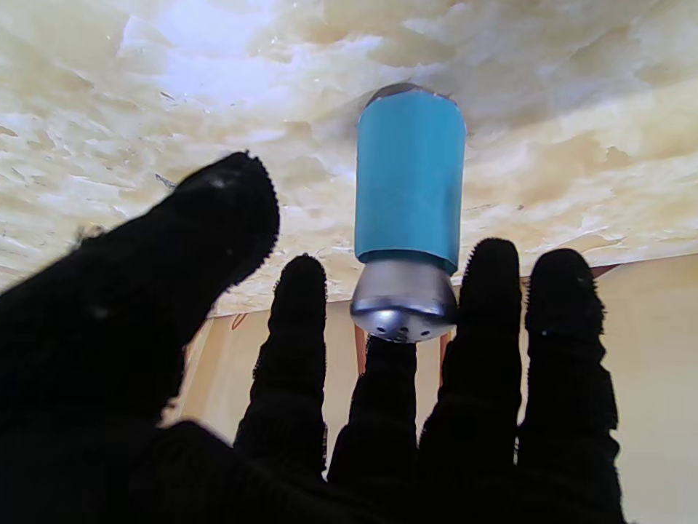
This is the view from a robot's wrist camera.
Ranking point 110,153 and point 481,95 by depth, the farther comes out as point 110,153.
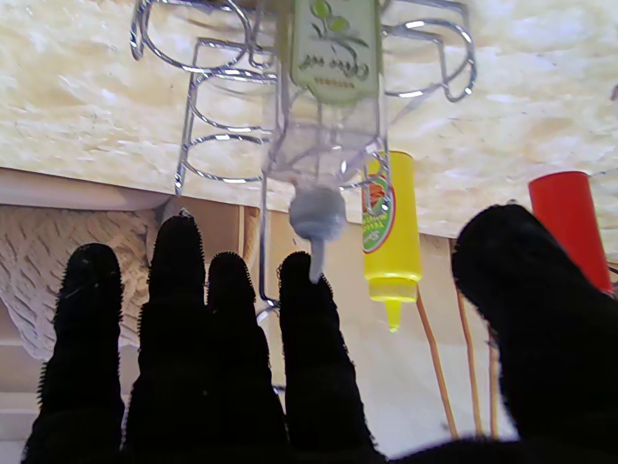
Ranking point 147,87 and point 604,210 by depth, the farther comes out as point 604,210.
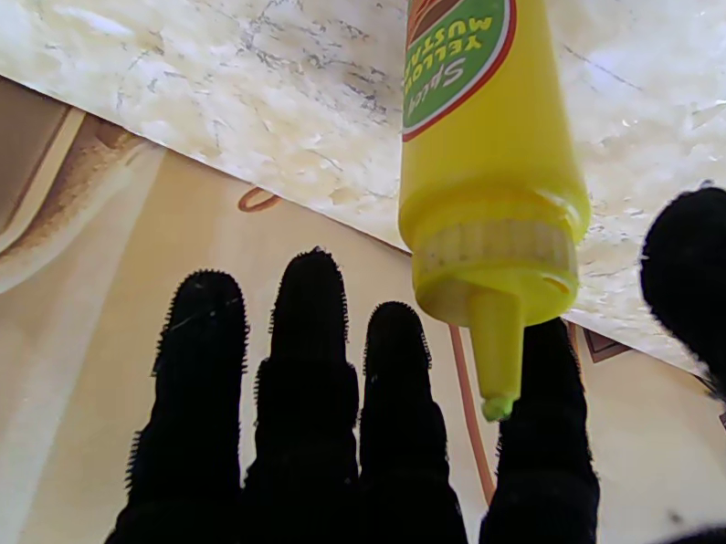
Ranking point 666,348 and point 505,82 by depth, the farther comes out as point 666,348.
